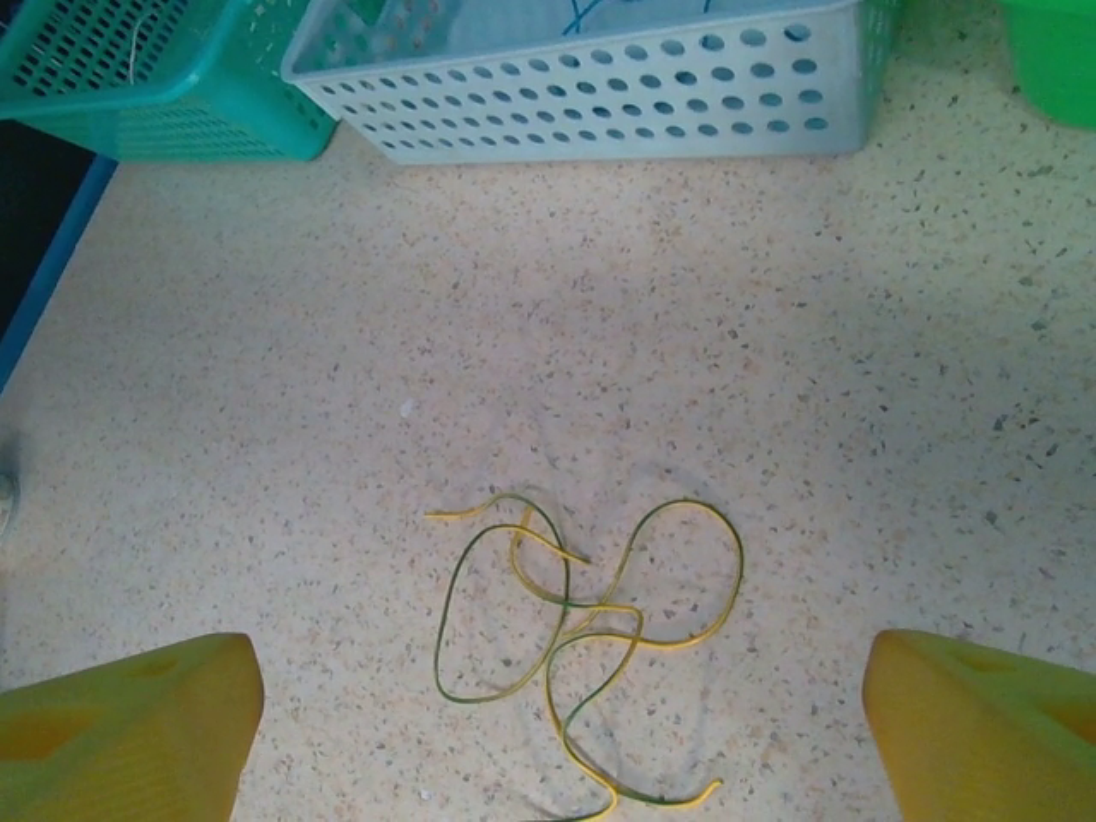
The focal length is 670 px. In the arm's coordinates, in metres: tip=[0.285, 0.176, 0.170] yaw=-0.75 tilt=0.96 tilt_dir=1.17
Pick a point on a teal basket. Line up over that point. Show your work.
Teal basket: pixel (134, 93)
Spot straight below the gripper: (772, 692)
Gap right in the image ≈ -0.283 m
Gap up in the image ≈ 0.314 m
Image right, in the arm's axes = (cos(yaw), sin(yaw)) = (cos(-0.75), sin(-0.75)) = (0.732, -0.682)
Image up, in the arm's axes = (-sin(yaw), cos(yaw)) = (0.682, 0.732)
Move = gap right × image right + gap up × image up = -0.283 × (0.732, -0.682) + 0.314 × (0.682, 0.732) = (0.007, 0.423) m
New position = tip + move = (0.285, 0.176) + (0.007, 0.423) = (0.292, 0.599) m
Length of the move = √(0.007² + 0.423²) = 0.423 m
Lined up before moving (within 0.02 m)? 0.423 ≥ 0.02, so no
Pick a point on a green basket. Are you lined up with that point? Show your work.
Green basket: pixel (1052, 33)
Spot straight below the gripper: (772, 692)
Gap right in the image ≈ 0.114 m
Gap up in the image ≈ 0.169 m
Image right, in the arm's axes = (cos(yaw), sin(yaw)) = (cos(-0.75), sin(-0.75)) = (0.732, -0.682)
Image up, in the arm's axes = (-sin(yaw), cos(yaw)) = (0.682, 0.732)
Move = gap right × image right + gap up × image up = 0.114 × (0.732, -0.682) + 0.169 × (0.682, 0.732) = (0.199, 0.046) m
New position = tip + move = (0.285, 0.176) + (0.199, 0.046) = (0.484, 0.222) m
Length of the move = √(0.199² + 0.046²) = 0.204 m
Lined up (within 0.02 m)? 0.204 ≥ 0.02, so no
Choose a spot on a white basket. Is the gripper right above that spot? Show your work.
White basket: pixel (454, 81)
Spot straight below the gripper: (772, 692)
Gap right in the image ≈ -0.089 m
Gap up in the image ≈ 0.256 m
Image right, in the arm's axes = (cos(yaw), sin(yaw)) = (cos(-0.75), sin(-0.75)) = (0.732, -0.682)
Image up, in the arm's axes = (-sin(yaw), cos(yaw)) = (0.682, 0.732)
Move = gap right × image right + gap up × image up = -0.089 × (0.732, -0.682) + 0.256 × (0.682, 0.732) = (0.109, 0.248) m
New position = tip + move = (0.285, 0.176) + (0.109, 0.248) = (0.394, 0.424) m
Length of the move = √(0.109² + 0.248²) = 0.271 m
Lined up (within 0.02 m)? 0.271 ≥ 0.02, so no
